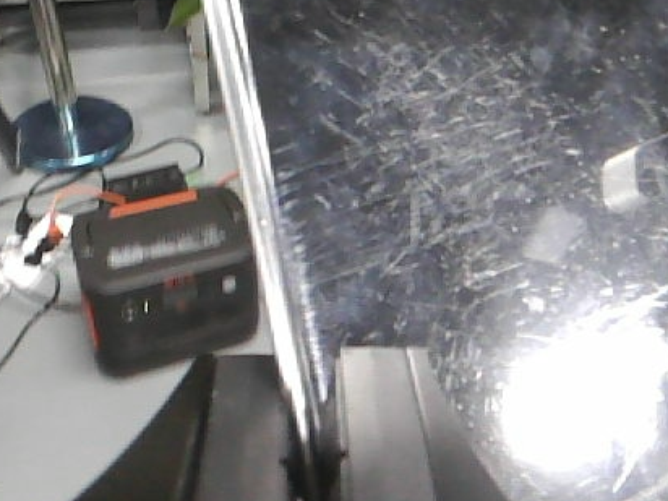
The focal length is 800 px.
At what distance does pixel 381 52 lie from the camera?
0.187 metres

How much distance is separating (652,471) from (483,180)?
2.69 inches

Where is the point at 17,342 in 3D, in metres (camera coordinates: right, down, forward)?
(-0.542, 0.157, 1.374)

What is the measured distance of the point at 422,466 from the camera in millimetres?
88

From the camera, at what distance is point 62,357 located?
4.573 ft

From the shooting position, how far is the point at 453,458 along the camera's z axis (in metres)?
0.090

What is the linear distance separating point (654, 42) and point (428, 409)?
0.513ft

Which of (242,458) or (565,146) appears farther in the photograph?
(565,146)

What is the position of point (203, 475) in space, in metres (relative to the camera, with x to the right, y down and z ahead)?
(-0.014, 0.024, 0.088)

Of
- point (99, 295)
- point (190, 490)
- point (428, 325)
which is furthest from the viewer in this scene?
point (99, 295)

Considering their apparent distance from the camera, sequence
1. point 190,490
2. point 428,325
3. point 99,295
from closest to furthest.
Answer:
point 190,490
point 428,325
point 99,295

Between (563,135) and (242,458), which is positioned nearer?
(242,458)

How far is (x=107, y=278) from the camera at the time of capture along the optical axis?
149.2 centimetres

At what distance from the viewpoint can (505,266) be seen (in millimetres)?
178

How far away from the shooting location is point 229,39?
0.156m

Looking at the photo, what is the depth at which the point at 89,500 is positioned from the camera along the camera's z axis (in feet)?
0.264

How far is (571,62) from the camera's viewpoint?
203mm

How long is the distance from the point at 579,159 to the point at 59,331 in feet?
4.509

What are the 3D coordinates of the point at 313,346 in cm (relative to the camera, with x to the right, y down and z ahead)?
(-0.4, 1.8, 15.4)

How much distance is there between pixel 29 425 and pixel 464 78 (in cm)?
124.2

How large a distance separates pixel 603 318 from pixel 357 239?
60 millimetres

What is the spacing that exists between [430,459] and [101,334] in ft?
4.985

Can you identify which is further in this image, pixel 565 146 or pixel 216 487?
pixel 565 146
